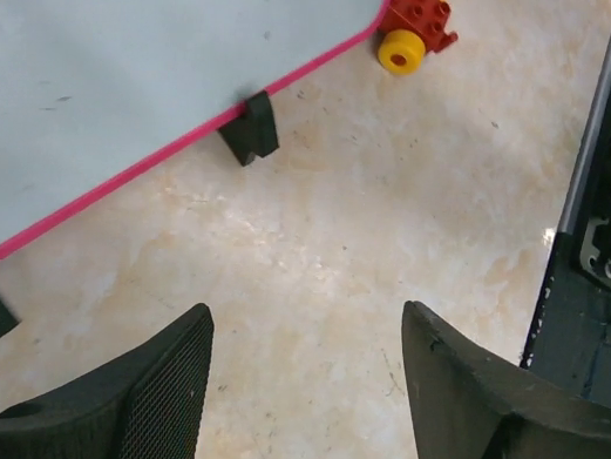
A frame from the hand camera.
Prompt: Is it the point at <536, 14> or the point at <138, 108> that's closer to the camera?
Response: The point at <138, 108>

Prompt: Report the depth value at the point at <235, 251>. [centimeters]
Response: About 26.9 centimeters

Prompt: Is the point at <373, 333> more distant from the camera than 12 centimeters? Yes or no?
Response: Yes

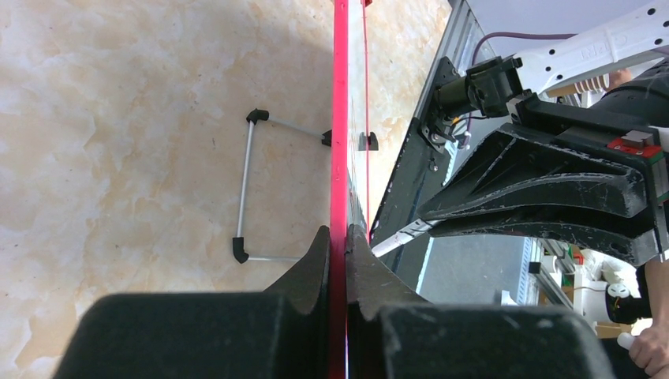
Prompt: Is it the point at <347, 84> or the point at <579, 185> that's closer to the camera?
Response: The point at <347, 84>

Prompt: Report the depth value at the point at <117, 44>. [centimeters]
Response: About 27.9 centimeters

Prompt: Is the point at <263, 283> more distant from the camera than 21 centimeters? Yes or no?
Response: Yes

